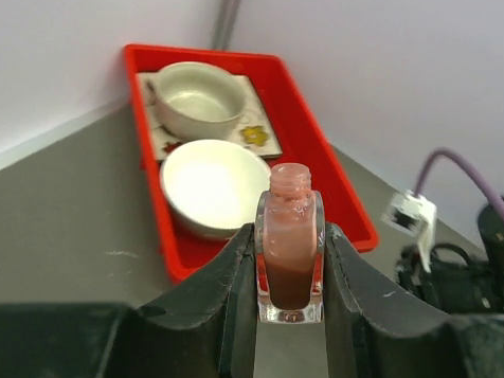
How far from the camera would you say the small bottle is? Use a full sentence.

The z-distance from the camera to the small bottle is 12 cm.

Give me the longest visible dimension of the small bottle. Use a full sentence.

The true length of the small bottle, not its pixel size, is 5 cm.

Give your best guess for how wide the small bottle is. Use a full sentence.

The width across the small bottle works out to 2 cm.

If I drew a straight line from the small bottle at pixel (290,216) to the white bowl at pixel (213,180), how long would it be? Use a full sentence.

The actual distance between the small bottle at pixel (290,216) and the white bowl at pixel (213,180) is close to 50 cm.

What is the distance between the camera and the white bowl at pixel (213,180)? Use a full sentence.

The z-distance from the camera to the white bowl at pixel (213,180) is 60 cm.

